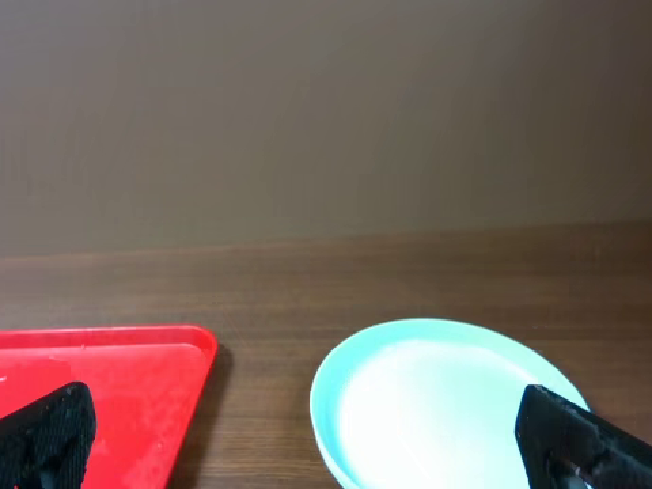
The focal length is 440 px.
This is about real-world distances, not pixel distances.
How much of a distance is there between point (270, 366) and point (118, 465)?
14.0cm

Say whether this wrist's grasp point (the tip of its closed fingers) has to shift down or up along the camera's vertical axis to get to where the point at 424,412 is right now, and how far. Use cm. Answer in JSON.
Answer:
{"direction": "down", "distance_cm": 8.9}

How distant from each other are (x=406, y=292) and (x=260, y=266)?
0.192m

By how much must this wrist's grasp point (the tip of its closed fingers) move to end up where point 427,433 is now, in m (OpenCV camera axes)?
(0.075, 0.097, 0.214)

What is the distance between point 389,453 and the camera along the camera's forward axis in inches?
11.68

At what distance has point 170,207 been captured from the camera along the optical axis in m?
0.621

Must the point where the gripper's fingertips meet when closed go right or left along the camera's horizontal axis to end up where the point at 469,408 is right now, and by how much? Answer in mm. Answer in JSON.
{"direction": "right", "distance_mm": 109}

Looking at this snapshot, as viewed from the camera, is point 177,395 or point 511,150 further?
point 511,150

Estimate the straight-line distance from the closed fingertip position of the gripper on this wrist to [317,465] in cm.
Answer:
23.3

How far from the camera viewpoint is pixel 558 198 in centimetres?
60.3

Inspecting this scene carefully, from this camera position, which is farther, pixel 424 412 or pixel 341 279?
pixel 341 279

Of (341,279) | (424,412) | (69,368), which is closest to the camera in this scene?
(424,412)

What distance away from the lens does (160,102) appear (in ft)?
1.831

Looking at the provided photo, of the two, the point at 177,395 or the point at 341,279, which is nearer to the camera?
the point at 177,395

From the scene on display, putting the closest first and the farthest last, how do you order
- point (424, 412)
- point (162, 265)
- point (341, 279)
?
point (424, 412)
point (341, 279)
point (162, 265)

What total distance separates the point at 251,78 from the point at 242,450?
42.5 centimetres

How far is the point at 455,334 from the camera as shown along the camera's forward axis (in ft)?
1.245

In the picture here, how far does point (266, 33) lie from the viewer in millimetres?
522

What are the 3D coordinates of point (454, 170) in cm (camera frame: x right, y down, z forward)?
(16.9, -9.8, 59.0)

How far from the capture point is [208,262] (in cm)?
59.2

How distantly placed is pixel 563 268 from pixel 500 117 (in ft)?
0.652

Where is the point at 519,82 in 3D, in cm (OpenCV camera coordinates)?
(23.4, -19.7, 54.1)

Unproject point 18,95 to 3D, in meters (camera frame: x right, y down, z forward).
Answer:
(-0.406, -0.196, 0.556)

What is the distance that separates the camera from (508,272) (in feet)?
1.687

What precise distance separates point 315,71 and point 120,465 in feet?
1.502

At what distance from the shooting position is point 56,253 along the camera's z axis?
2.158 ft

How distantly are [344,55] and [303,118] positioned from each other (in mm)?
91
